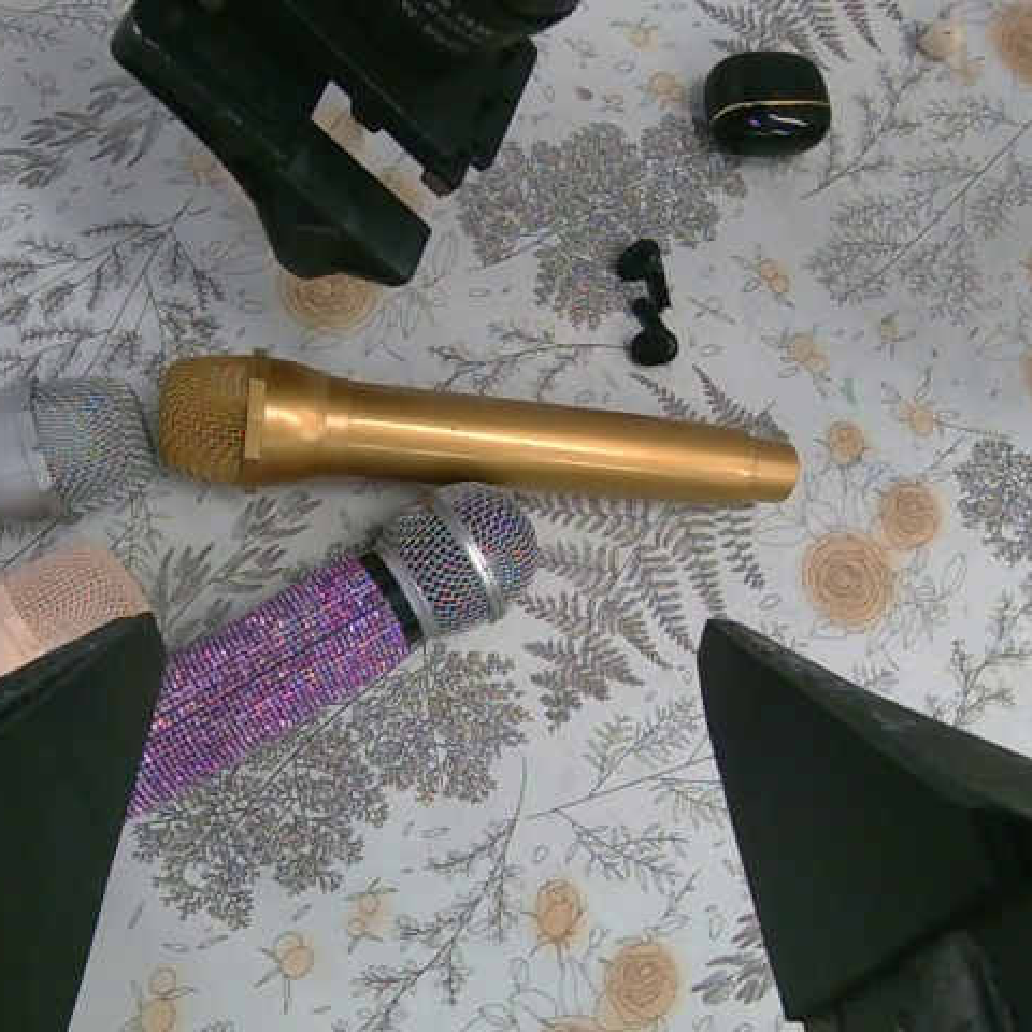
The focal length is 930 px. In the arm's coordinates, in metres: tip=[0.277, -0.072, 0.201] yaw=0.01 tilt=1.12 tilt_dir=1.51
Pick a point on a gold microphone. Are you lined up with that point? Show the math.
Gold microphone: at (265, 420)
Going straight down, the gripper lands at: (358, 703)
Error right in the picture ≈ -0.035 m
Error up in the picture ≈ 0.088 m
Picture right, in the arm's axes = (cos(yaw), sin(yaw)) = (cos(0.01), sin(0.01)) = (1.000, 0.010)
Picture up, in the arm's axes = (-sin(yaw), cos(yaw)) = (-0.010, 1.000)
Move = error right · picture right + error up · picture up = -0.035 · (1.000, 0.010) + 0.088 · (-0.010, 1.000) = (-0.036, 0.088) m
New position = tip + move = (0.277, -0.072) + (-0.036, 0.088) = (0.241, 0.016) m
Distance to move = √((-0.036)² + 0.088²) = 0.095 m
Lined up (within 0.02 m)? 0.095 ≥ 0.02, so no
